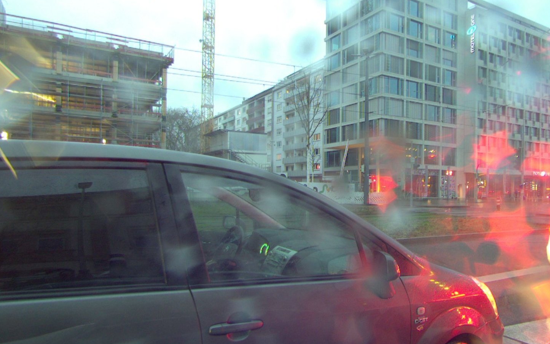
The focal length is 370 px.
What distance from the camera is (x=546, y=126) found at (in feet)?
246

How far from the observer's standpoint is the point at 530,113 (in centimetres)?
7167

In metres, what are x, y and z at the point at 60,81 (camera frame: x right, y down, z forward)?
(-23.36, -9.45, 41.39)

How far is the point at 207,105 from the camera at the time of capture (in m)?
66.3

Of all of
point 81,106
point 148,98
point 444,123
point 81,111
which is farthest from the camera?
point 444,123

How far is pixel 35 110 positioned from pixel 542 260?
4284 centimetres

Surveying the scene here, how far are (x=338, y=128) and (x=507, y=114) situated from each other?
105 ft

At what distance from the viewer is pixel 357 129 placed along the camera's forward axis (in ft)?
194

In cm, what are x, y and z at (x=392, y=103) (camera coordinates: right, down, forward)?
(1779, -992, 5656)

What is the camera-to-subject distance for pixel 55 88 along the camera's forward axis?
129 ft

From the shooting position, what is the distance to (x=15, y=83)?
42589 mm

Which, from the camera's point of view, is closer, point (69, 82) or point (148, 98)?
point (69, 82)

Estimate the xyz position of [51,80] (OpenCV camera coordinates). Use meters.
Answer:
(-24.09, -9.48, 40.91)

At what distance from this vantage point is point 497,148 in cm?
6615

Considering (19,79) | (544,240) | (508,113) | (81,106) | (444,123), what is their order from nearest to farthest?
(544,240), (19,79), (81,106), (444,123), (508,113)

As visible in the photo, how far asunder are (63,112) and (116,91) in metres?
8.69

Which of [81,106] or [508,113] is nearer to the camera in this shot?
[81,106]

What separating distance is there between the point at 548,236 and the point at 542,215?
0.32 meters

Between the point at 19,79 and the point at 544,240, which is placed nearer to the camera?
the point at 544,240

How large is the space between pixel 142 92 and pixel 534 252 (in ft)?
150

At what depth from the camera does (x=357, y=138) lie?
59180mm

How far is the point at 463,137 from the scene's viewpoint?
2516 inches

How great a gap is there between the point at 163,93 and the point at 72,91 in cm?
1097
